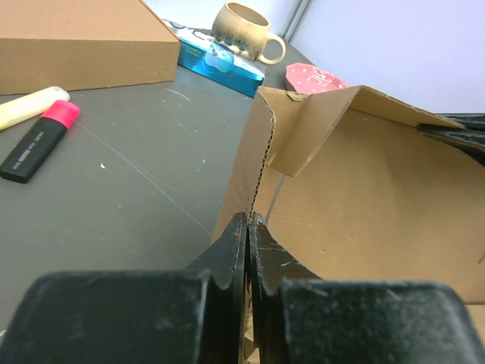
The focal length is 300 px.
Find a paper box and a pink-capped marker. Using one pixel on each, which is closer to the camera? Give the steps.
Paper box: at (76, 45), depth ≈ 32.2 cm
Pink-capped marker: at (46, 133), depth ≈ 28.1 cm
Compare the depths: 28.1 < 32.2
Closer: pink-capped marker
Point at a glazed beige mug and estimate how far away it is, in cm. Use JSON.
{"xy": [239, 28], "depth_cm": 48.9}
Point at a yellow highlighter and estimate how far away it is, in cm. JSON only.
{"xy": [24, 108], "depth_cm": 29.3}
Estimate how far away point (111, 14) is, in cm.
38.3
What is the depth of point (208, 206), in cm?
31.9
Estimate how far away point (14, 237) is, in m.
0.23
